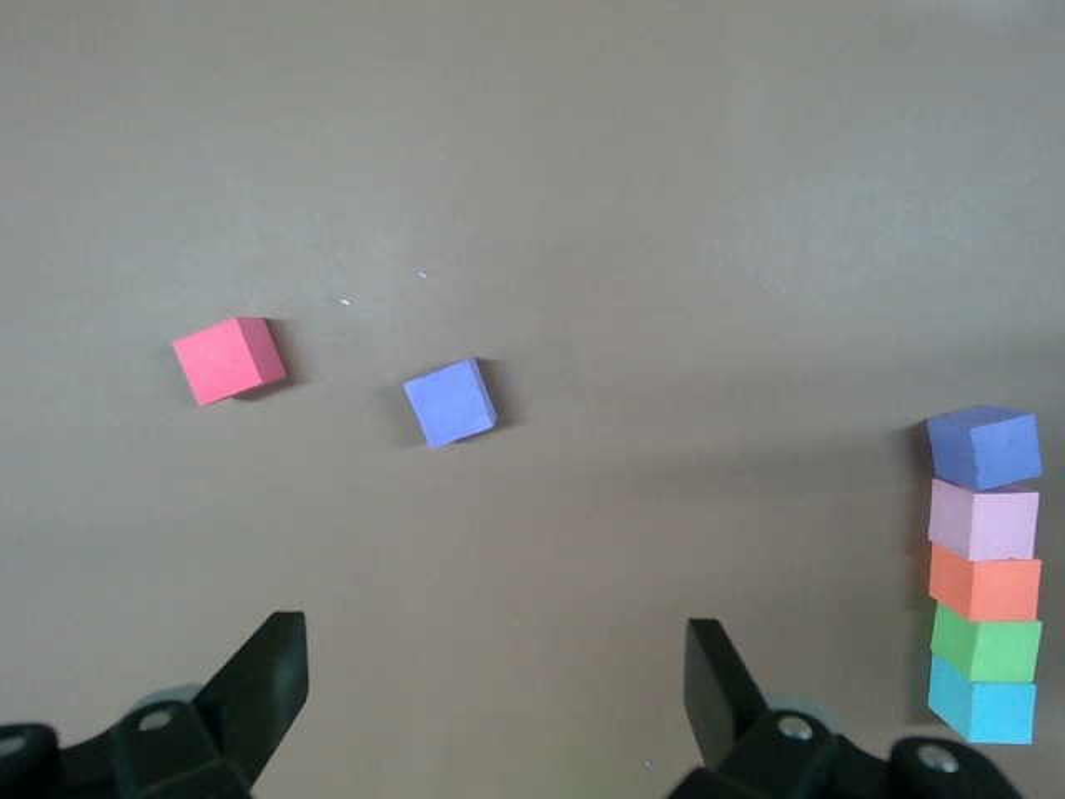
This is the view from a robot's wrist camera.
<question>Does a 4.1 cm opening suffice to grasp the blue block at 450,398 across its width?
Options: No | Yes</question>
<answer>No</answer>
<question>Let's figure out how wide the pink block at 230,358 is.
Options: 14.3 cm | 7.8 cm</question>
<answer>7.8 cm</answer>
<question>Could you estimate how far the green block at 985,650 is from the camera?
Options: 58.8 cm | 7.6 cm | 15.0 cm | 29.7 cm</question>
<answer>58.8 cm</answer>
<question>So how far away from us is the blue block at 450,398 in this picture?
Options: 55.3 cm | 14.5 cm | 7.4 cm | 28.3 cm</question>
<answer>55.3 cm</answer>
